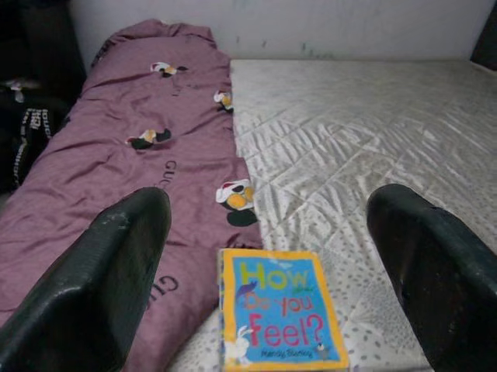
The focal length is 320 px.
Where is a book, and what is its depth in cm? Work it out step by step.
Pixel: (278, 318)
Endpoints: (221, 310), (333, 308)
Span in pixels = sqrt((333 - 221)^2 + (310 - 308)^2) = 112 px
Actual span: about 15.6 cm
Depth = focal length * actual span / span in pixels = 320 * 15.6 / 112 = 44.6 cm
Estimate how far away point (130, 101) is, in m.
0.905
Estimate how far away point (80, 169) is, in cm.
65.3
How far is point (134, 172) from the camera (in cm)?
64.6
